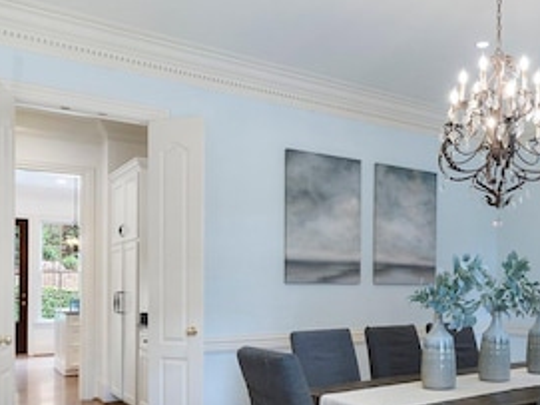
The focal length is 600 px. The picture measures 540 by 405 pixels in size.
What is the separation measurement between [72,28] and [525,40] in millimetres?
2994

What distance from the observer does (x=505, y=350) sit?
8.75 feet

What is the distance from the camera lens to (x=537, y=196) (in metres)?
5.48

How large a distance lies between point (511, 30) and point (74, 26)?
2.85 meters

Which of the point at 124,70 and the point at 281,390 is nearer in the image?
the point at 281,390

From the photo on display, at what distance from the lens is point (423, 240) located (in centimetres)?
555

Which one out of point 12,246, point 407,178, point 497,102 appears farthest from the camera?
point 407,178

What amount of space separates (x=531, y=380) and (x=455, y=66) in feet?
9.09

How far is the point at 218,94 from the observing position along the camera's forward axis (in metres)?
4.88

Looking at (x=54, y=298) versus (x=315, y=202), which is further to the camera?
(x=54, y=298)

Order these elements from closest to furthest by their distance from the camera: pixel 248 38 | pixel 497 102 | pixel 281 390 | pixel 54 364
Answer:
1. pixel 281 390
2. pixel 497 102
3. pixel 248 38
4. pixel 54 364

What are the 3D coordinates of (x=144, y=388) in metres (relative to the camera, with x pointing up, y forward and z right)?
(-1.68, 5.52, -1.09)

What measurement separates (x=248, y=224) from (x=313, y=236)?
577mm

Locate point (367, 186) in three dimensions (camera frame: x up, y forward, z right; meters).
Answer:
(0.14, 5.35, 0.89)

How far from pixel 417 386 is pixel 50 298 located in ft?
34.9

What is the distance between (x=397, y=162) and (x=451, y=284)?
3.14 m

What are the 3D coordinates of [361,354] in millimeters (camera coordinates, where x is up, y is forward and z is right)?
(-1341, 5124, 813)

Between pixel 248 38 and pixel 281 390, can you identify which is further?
pixel 248 38

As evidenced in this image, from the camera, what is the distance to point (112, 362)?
20.8 feet

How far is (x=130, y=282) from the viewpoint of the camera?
5.97 meters

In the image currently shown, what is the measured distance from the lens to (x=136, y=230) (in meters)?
5.80

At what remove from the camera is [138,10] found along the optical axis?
417cm

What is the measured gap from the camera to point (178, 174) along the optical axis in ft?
14.7
